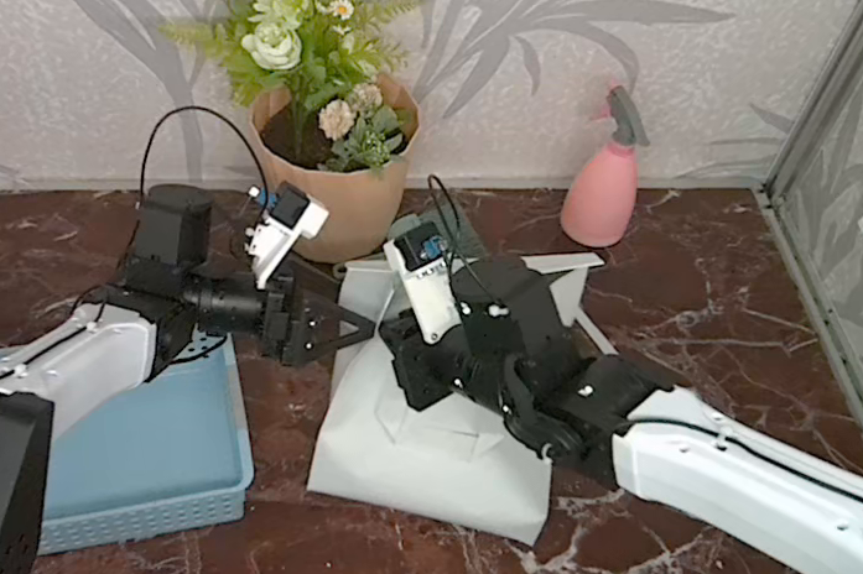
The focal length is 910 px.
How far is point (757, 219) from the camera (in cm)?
121.5
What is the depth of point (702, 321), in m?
1.100
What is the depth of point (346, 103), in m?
1.038
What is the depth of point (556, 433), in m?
0.604
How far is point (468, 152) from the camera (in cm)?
123.3
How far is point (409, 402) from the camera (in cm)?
75.3
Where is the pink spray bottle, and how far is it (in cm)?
(599, 210), 114.6 cm
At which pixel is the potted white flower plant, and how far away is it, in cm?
(311, 47), 94.3 cm
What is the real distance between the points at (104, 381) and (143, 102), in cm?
60.6
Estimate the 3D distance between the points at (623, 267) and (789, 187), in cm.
29.0
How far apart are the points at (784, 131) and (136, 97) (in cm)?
85.5
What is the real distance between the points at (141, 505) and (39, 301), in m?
0.360
